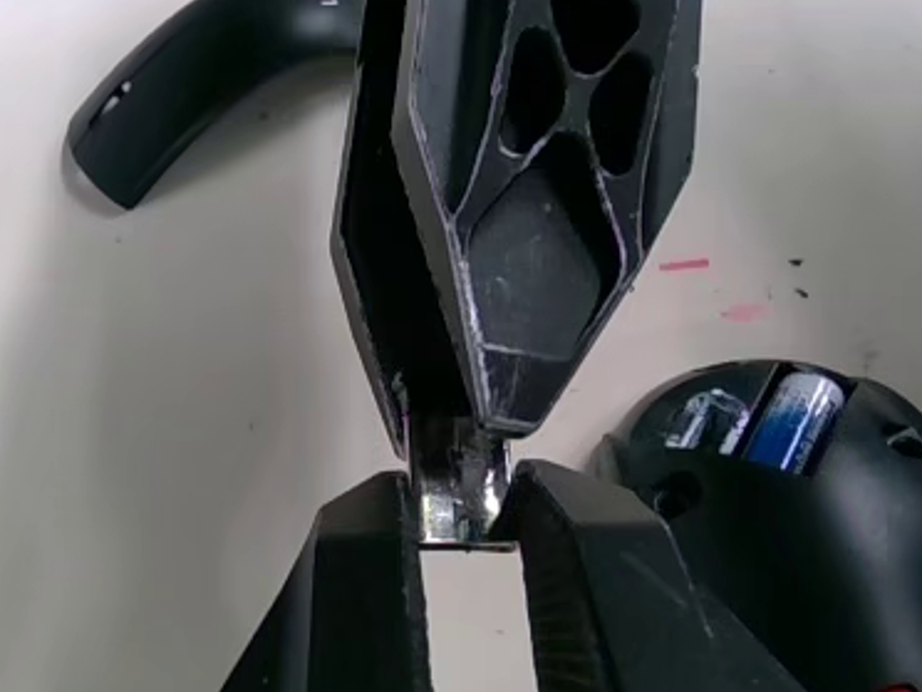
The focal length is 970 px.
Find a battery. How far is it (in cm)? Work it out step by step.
Pixel: (796, 412)
Edges: (766, 406), (827, 438)
Size in the image = sqrt((827 - 766)^2 + (438 - 406)^2) = 69 px
Actual size: about 1.2 cm
Distance = focal length * actual size / size in the image = 970 * 1.2 / 69 = 16.9 cm
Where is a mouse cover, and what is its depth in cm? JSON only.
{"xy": [199, 55], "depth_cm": 29.5}
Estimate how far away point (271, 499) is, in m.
0.222
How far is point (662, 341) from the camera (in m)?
0.224
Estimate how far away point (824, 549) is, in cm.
16.2
